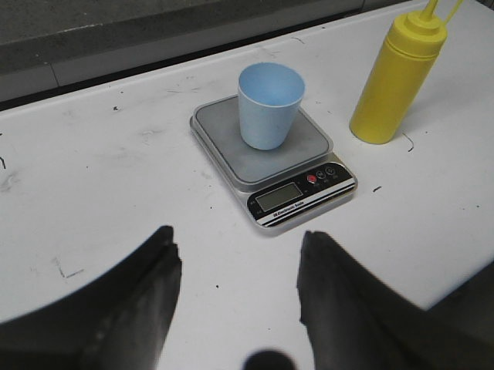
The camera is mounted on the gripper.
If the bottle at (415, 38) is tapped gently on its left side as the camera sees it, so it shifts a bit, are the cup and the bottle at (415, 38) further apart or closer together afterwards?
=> further apart
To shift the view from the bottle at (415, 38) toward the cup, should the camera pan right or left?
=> left
